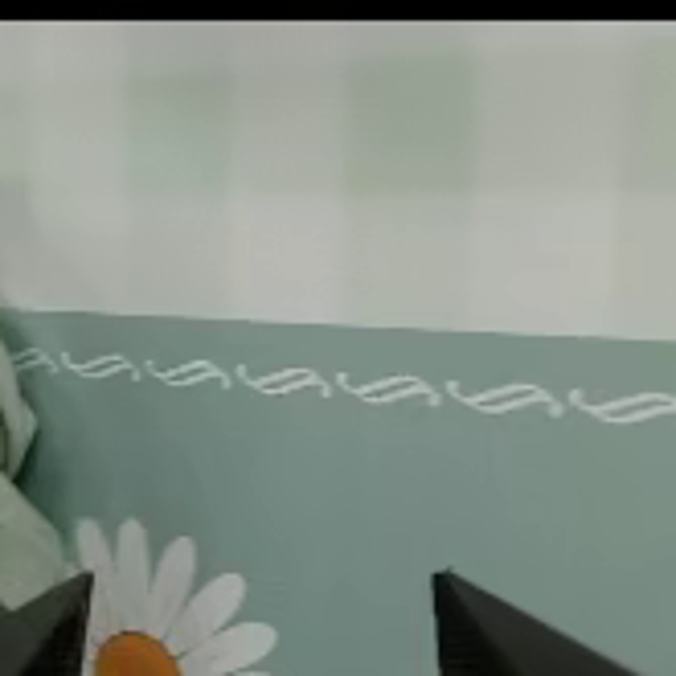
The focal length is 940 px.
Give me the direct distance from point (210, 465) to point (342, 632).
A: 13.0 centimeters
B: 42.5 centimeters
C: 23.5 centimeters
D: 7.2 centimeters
D

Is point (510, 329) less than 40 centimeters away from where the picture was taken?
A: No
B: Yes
B

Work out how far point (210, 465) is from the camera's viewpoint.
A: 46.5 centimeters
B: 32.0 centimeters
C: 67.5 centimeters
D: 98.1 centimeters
B

